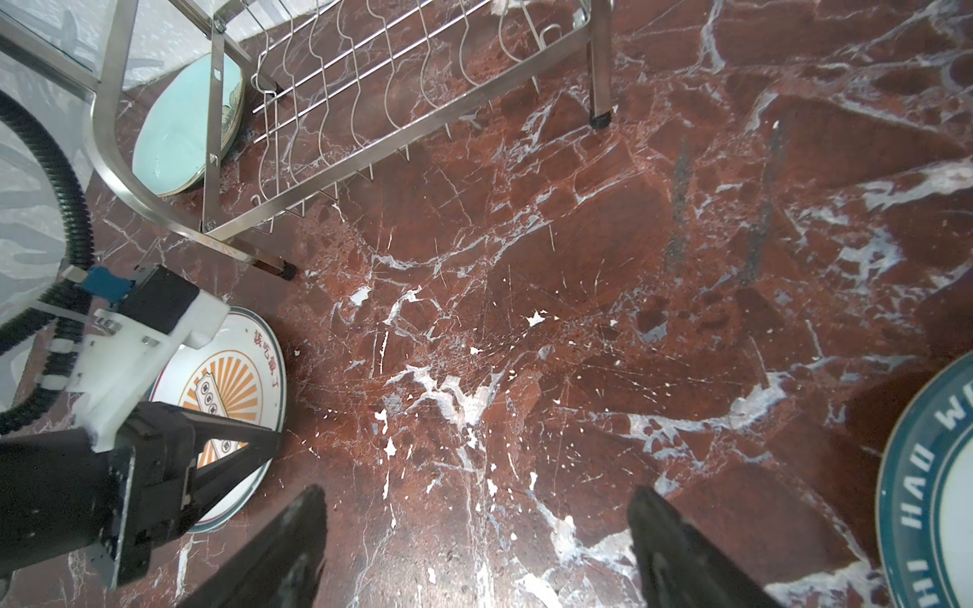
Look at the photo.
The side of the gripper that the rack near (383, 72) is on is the left.
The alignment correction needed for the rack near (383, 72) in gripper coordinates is 92 millimeters left and 132 millimeters up.
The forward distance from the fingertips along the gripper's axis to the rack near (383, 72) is 374 millimeters.
